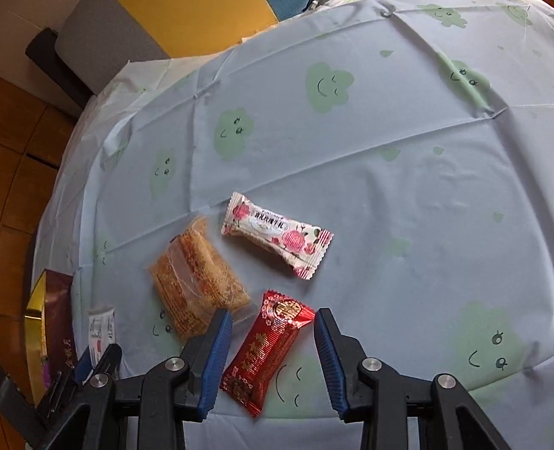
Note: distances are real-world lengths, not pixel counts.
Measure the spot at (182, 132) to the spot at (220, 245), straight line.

0.159 metres.

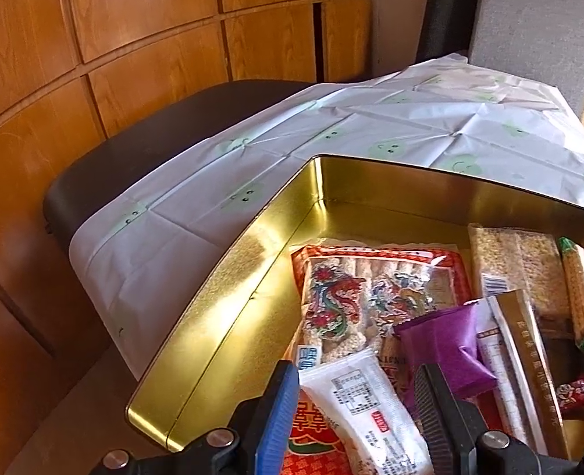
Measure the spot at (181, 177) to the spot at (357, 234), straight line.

0.261 metres.

